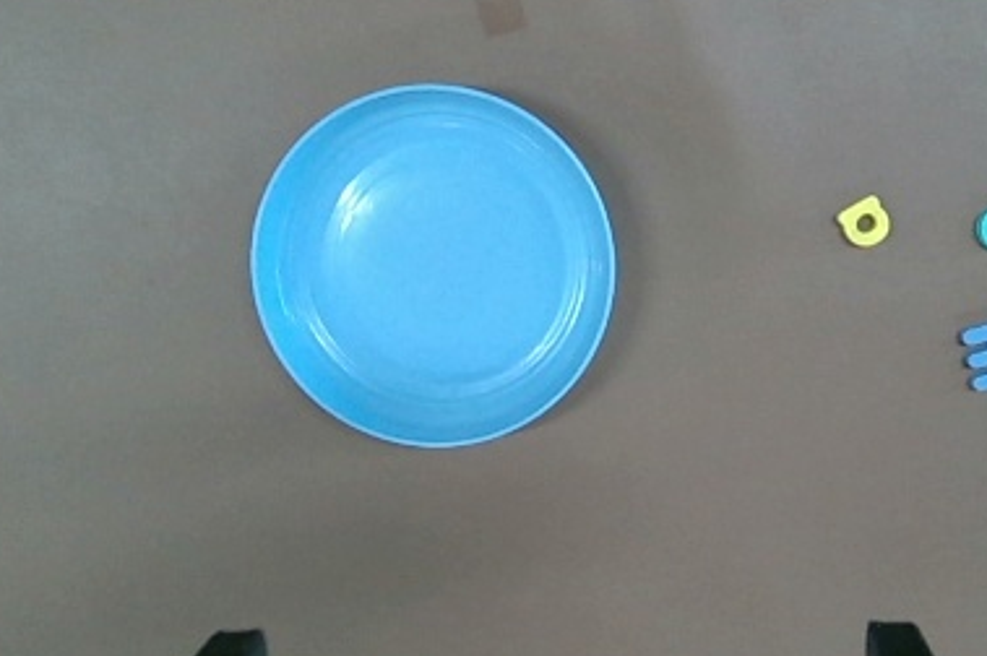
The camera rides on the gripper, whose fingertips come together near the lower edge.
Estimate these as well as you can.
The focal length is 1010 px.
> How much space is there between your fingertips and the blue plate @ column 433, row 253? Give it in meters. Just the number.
0.419
